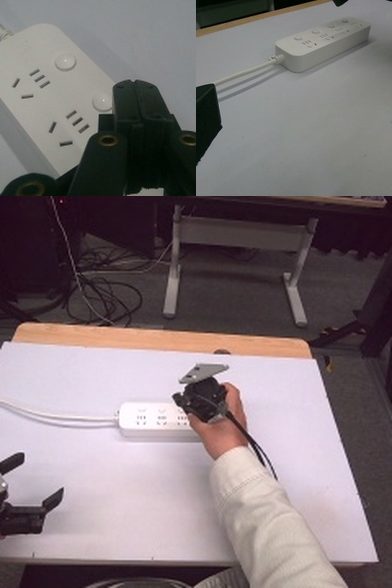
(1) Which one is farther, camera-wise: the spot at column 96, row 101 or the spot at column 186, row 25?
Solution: the spot at column 186, row 25
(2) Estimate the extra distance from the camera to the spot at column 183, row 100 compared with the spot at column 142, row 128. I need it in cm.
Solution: 12.6 centimeters
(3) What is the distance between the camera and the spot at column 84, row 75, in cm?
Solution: 16.9 centimeters
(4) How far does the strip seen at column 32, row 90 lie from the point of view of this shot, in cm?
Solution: 16.1 centimeters
